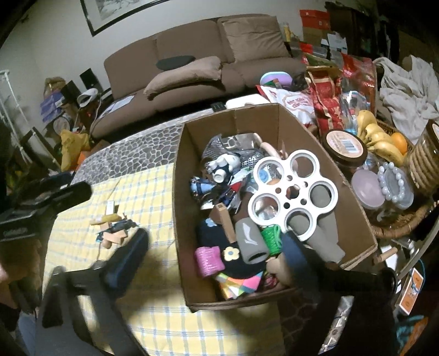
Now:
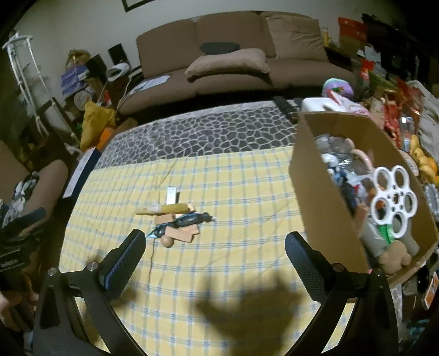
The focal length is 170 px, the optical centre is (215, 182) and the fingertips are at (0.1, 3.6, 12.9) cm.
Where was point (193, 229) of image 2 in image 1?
[122, 233]
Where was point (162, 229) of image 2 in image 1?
[102, 234]
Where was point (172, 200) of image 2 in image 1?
[110, 211]
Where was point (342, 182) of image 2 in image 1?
[230, 181]
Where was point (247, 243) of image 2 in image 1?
[158, 243]
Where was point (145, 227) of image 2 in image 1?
[95, 234]
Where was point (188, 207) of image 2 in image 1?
[119, 216]
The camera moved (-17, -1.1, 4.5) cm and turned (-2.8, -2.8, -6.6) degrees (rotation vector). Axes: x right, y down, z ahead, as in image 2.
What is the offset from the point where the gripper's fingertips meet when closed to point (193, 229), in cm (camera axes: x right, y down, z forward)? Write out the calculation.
Same point in image 1: (122, 233)
Lens distortion: too large to triangulate
Depth ≈ 30.9 cm
Right of the camera ≈ -4.1 cm
Down from the camera ≈ 8.9 cm
From the fingertips = (right, down, depth) - fingertips = (-4.1, 8.9, 30.9) - (0.1, 3.6, 12.9) = (-4.2, 5.3, 18.0) cm
Would the fingertips close on that exact spot? no
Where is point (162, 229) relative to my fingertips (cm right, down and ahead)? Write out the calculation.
Same point in image 1: (102, 234)
Lens distortion: too large to triangulate
Depth ≈ 31.0 cm
Right of the camera ≈ -10.2 cm
Down from the camera ≈ 9.1 cm
From the fingertips = (right, down, depth) - fingertips = (-10.2, 9.1, 31.0) - (0.1, 3.6, 12.9) = (-10.3, 5.5, 18.1) cm
Would the fingertips close on that exact spot? no
